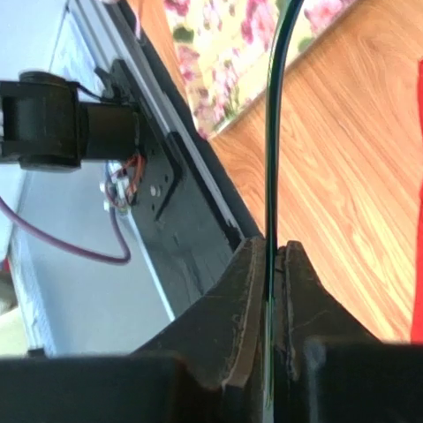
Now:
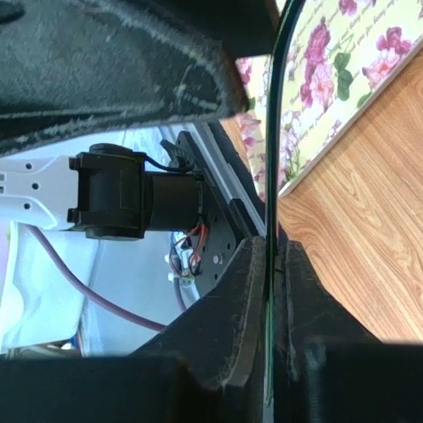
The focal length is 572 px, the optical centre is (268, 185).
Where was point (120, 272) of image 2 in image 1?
[51, 199]
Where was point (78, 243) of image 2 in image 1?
[6, 170]
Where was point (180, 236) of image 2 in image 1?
[116, 166]
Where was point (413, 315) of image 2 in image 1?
[345, 252]
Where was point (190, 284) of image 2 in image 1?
[126, 214]
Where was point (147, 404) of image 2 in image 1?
on the gripper
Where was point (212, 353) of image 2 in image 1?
on the gripper
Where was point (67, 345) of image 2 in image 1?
out of view
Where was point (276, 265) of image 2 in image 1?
on the gripper
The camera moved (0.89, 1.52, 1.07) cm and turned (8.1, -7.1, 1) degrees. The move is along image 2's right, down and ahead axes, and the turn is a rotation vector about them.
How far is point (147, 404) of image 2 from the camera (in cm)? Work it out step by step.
Match in image 1: it moves with the camera, so can't triangulate
Estimated depth ≈ 3.4 cm
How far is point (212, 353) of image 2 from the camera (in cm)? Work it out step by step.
Match in image 1: it moves with the camera, so can't triangulate
Estimated depth ≈ 7.6 cm
